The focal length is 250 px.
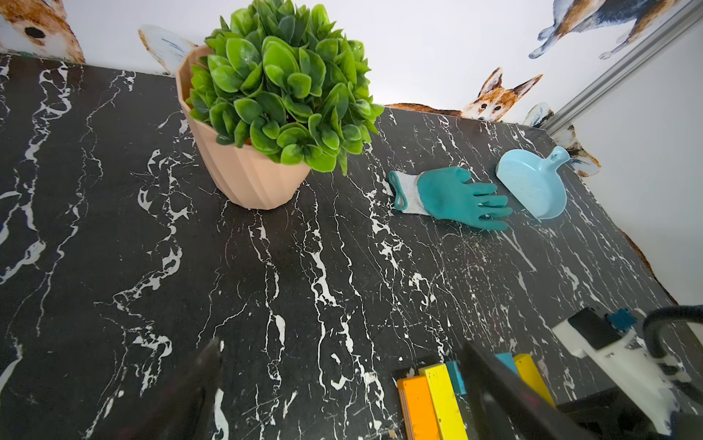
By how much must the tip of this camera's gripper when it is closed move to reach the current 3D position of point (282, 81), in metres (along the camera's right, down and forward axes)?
(-0.042, -0.135, 0.072)

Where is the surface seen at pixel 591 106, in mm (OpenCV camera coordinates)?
(623, -257, 618)

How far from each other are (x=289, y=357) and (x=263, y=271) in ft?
0.278

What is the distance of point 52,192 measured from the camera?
23.8 cm

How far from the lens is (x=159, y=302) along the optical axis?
0.225 meters

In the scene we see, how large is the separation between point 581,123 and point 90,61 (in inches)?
39.77

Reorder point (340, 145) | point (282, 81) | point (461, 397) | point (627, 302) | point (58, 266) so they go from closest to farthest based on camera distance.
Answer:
point (282, 81) < point (340, 145) < point (58, 266) < point (461, 397) < point (627, 302)

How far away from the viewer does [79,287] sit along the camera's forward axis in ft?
0.695

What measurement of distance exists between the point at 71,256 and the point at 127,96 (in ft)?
0.659

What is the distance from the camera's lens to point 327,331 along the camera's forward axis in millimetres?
259

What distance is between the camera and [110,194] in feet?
0.831

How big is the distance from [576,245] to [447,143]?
12.00 inches

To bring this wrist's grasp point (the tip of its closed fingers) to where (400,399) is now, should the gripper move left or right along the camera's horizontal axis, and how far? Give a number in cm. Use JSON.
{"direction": "right", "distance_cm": 5.8}

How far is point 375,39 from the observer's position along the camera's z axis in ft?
1.321

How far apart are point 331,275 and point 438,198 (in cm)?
20.2

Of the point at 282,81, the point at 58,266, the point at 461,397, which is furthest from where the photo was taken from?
the point at 461,397

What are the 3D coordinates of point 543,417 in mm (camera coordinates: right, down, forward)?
(52, 49, 64)

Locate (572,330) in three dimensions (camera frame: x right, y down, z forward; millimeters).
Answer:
(223, 105, 239)

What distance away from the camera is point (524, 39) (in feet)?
1.525

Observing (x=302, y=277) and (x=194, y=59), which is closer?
(x=194, y=59)

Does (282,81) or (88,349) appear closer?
(282,81)

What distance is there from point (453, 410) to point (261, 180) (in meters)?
0.285

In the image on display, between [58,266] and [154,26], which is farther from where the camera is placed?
[154,26]

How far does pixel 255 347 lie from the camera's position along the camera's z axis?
0.764 ft

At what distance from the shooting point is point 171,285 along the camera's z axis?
0.234 meters

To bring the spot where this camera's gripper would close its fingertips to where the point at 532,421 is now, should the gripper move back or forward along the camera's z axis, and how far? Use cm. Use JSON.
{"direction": "back", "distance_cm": 2.9}

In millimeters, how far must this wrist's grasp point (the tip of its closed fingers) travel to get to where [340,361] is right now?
179
